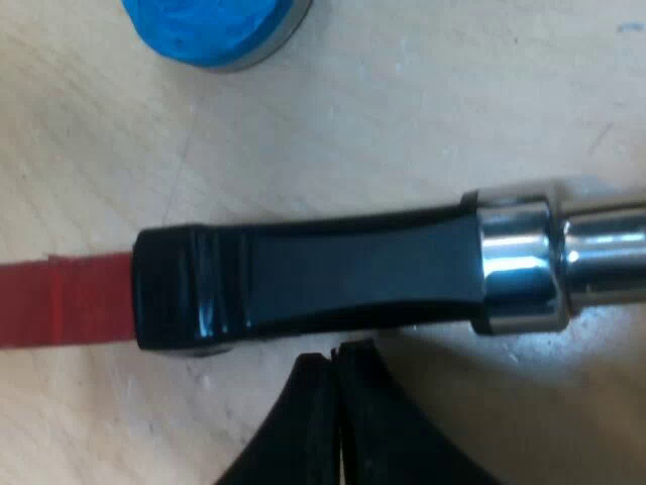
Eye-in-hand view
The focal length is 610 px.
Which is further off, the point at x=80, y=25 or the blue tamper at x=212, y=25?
The point at x=80, y=25
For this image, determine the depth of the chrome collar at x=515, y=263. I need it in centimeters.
9.8 cm
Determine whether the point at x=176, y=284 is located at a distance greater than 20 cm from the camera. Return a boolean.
False
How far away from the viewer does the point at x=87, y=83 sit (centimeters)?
17.3 cm
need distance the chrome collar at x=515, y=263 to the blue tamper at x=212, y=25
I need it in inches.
3.4 in
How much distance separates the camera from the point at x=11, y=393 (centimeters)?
18.3 cm
